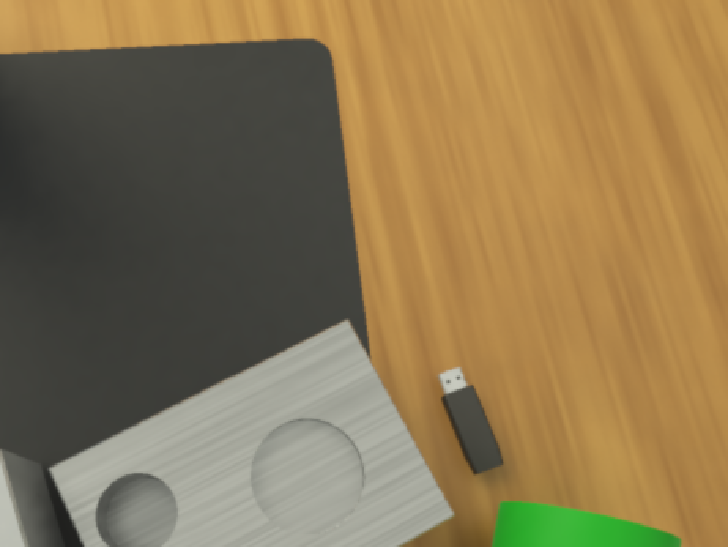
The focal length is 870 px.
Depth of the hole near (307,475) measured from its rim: 0.3 cm
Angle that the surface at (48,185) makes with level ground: 0 deg
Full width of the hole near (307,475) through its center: 3.2 cm
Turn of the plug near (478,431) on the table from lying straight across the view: 69 deg
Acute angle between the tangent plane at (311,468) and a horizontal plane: 0 deg
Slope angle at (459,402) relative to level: 1 deg
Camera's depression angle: 71 deg
